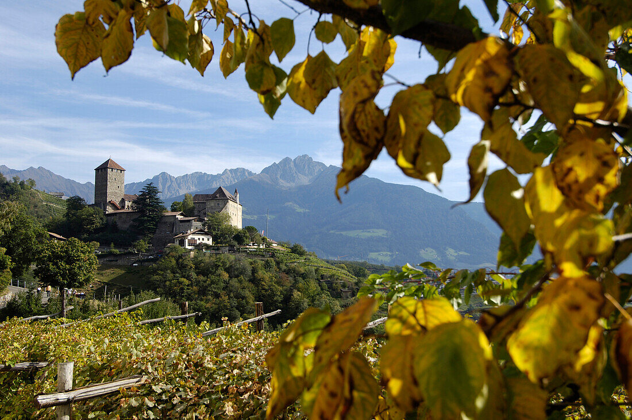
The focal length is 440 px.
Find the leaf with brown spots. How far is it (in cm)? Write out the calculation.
Location: (556, 327)
Edge pixels: (523, 371), (593, 279)
Span in the image = sqrt((593 - 523)^2 + (371 - 279)^2) = 116 px
Actual span: about 10.3 cm
Depth = focal length * actual span / span in the image = 440 * 10.3 / 116 = 39.1 cm
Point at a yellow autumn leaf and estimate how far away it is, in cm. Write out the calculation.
Location: (564, 225)
Edge pixels: (530, 180), (592, 259)
Span in the image = sqrt((592 - 530)^2 + (259 - 180)^2) = 100 px
Actual span: about 9.3 cm
Depth = focal length * actual span / span in the image = 440 * 9.3 / 100 = 40.9 cm
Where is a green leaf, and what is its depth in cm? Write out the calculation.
Location: (293, 359)
Edge pixels: (269, 417), (313, 309)
Span in the image = sqrt((313 - 269)^2 + (417 - 309)^2) = 117 px
Actual span: about 12.6 cm
Depth = focal length * actual span / span in the image = 440 * 12.6 / 117 = 47.4 cm
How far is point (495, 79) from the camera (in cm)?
43.5
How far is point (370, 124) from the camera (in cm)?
47.5
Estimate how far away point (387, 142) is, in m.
0.481
